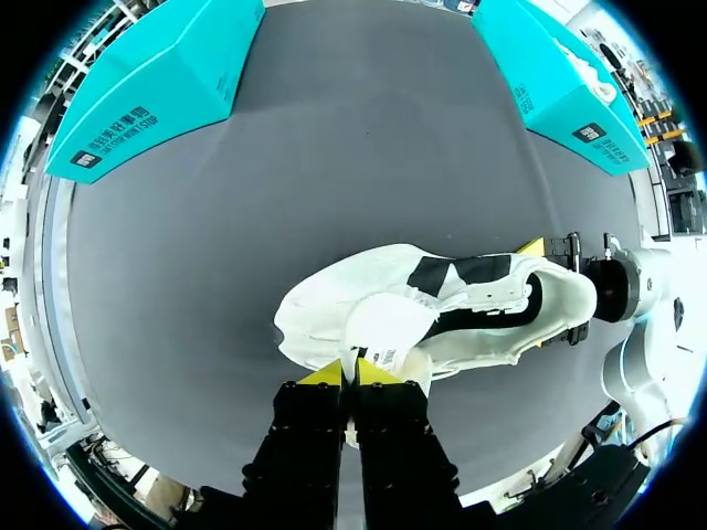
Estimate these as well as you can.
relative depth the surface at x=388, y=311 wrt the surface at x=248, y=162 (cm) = -9.5
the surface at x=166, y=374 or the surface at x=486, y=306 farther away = surface at x=166, y=374
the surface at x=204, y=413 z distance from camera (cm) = 22.9
